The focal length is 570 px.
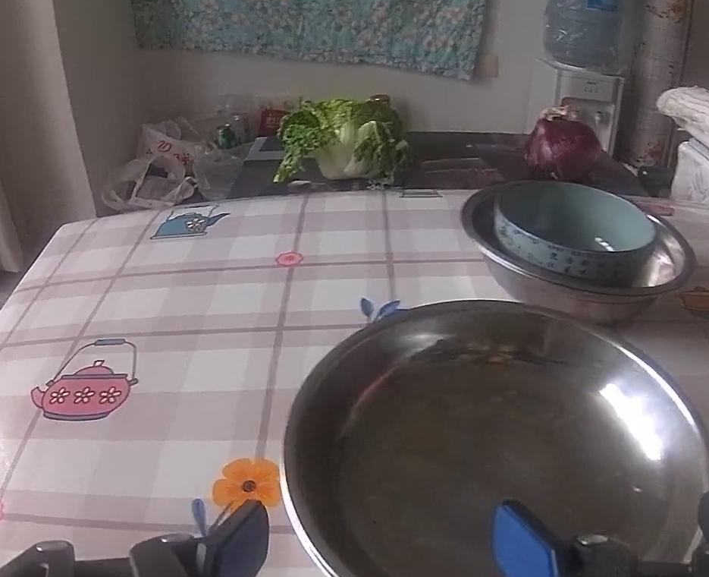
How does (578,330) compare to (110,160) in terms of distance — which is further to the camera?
(110,160)

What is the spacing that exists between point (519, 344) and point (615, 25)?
1.848 metres

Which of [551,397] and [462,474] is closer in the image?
[462,474]

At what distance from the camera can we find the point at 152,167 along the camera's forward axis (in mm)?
1799

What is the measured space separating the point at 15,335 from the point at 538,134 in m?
0.605

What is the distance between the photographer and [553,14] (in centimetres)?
170.6

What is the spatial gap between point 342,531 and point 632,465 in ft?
0.485

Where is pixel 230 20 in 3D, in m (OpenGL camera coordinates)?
(-0.442, 0.974, -1.837)

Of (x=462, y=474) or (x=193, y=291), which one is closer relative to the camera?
(x=462, y=474)

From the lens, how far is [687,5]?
160.0cm

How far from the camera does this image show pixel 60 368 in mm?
338

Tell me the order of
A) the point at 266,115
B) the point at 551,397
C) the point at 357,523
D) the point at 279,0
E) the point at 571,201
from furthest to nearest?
the point at 266,115 → the point at 279,0 → the point at 571,201 → the point at 551,397 → the point at 357,523

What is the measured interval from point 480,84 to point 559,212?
1.784 m

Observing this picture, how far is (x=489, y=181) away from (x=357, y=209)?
0.849 feet

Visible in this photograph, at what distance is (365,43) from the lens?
75.54 inches

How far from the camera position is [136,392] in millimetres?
317

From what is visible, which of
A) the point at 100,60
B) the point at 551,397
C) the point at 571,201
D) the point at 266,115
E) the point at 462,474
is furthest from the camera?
the point at 266,115

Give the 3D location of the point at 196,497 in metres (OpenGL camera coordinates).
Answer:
(-0.077, -0.098, -0.251)

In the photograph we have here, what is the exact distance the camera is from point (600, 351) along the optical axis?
0.921 ft

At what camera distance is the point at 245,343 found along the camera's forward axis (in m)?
0.349

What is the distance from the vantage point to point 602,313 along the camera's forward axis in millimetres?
331

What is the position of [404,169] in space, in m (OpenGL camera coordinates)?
(0.061, 0.150, -0.696)

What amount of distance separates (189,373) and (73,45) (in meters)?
1.530
